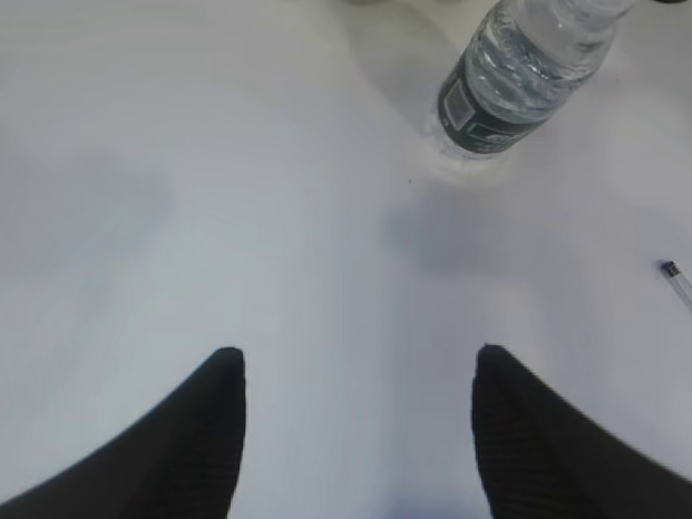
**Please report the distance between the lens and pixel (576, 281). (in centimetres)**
about 36.4 centimetres

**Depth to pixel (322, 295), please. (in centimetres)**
about 34.3 centimetres

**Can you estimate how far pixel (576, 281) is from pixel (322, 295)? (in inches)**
about 6.6 inches

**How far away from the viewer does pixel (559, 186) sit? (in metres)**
about 0.371 metres

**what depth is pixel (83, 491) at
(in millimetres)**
about 69 millimetres

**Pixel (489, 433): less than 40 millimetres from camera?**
no

